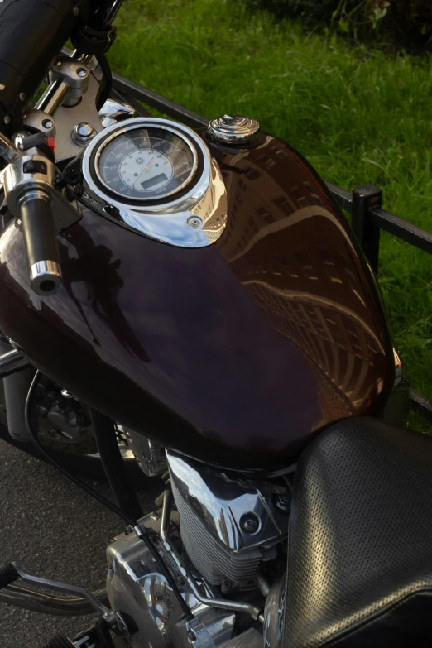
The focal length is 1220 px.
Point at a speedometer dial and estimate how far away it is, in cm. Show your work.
Position in the image: (146, 163)
Endpoints: (96, 165), (197, 161)
Size in pixels = √((197 − 96)² + (165 − 161)²) = 101 px
Actual size ≈ 12.0 cm
Distance from the camera = focal length × actual size ÷ size in pixels = 1220 × 12.0 ÷ 101 = 145.0 cm
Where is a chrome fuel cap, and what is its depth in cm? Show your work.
Position in the image: (233, 128)
Endpoints: (208, 129), (259, 128)
Size in pixels = √((259 − 208)² + (129 − 128)²) = 51 px
Actual size ≈ 6.5 cm
Distance from the camera = focal length × actual size ÷ size in pixels = 1220 × 6.5 ÷ 51 = 155.5 cm
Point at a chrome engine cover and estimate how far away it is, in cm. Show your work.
Position in the image: (224, 523)
Endpoints: (166, 453), (259, 564)
Size in pixels = √((259 − 166)² + (564 − 453)²) = 145 px
Actual size ≈ 16.6 cm
Distance from the camera = focal length × actual size ÷ size in pixels = 1220 × 16.6 ÷ 145 = 139.7 cm
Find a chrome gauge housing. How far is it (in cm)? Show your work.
Position in the image: (157, 180)
Endpoints: (93, 141), (225, 223)
Size in pixels = √((225 − 93)² + (223 − 141)²) = 155 px
Actual size ≈ 18.4 cm
Distance from the camera = focal length × actual size ÷ size in pixels = 1220 × 18.4 ÷ 155 = 144.8 cm
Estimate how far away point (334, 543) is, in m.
1.260
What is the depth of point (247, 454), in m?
1.350
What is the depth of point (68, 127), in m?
1.553
